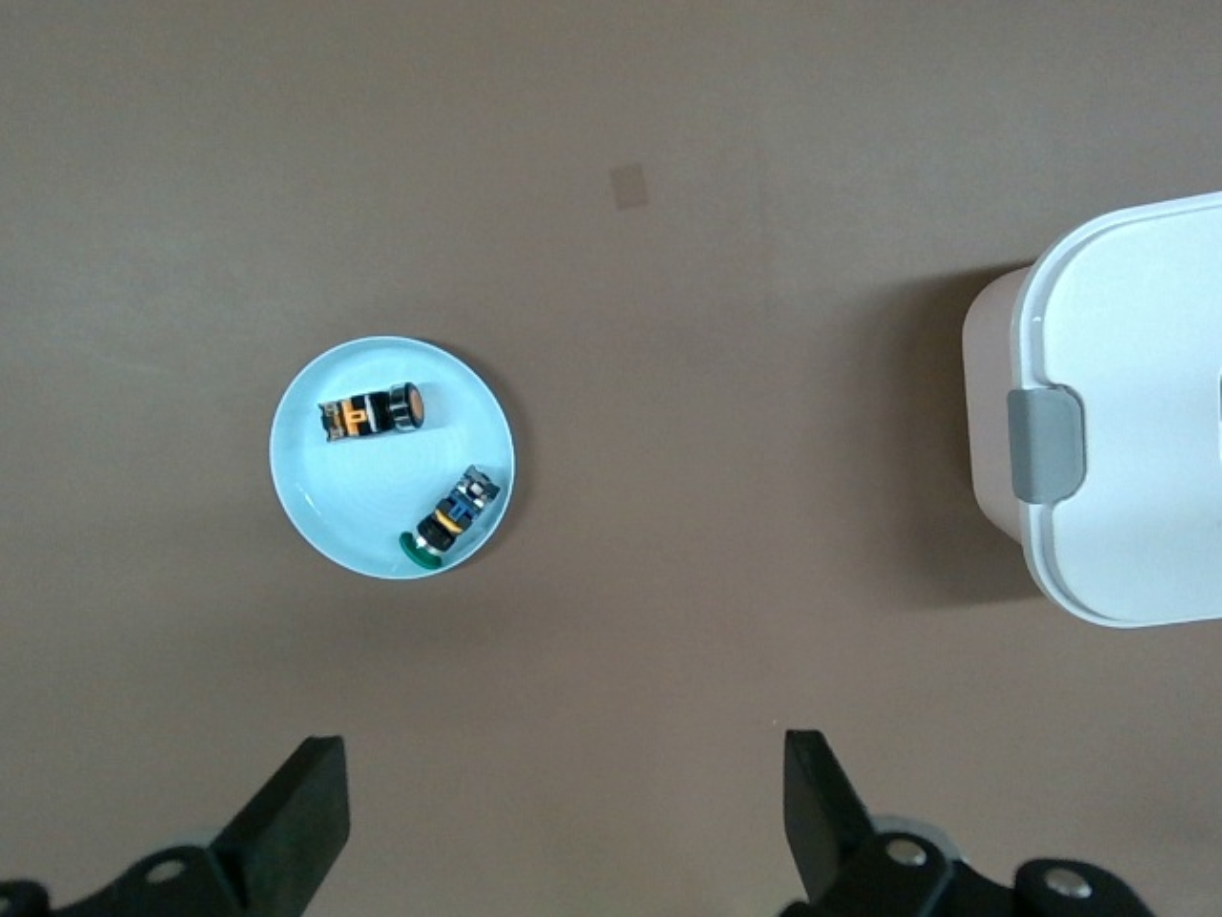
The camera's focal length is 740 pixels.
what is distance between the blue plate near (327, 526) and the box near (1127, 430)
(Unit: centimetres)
54.5 cm
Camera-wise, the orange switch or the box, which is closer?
the box
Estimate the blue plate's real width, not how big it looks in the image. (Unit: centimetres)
19.1 cm
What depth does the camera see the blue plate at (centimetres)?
58.4 cm
